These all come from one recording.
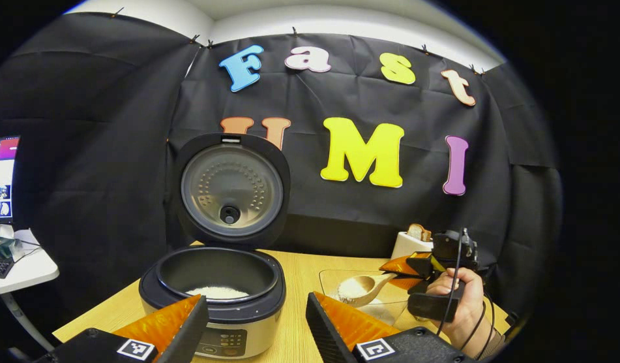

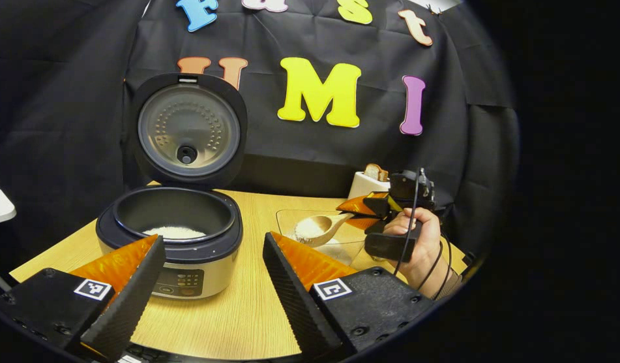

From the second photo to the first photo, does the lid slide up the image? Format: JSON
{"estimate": "no"}
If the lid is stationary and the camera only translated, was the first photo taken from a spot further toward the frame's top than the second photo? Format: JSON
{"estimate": "yes"}
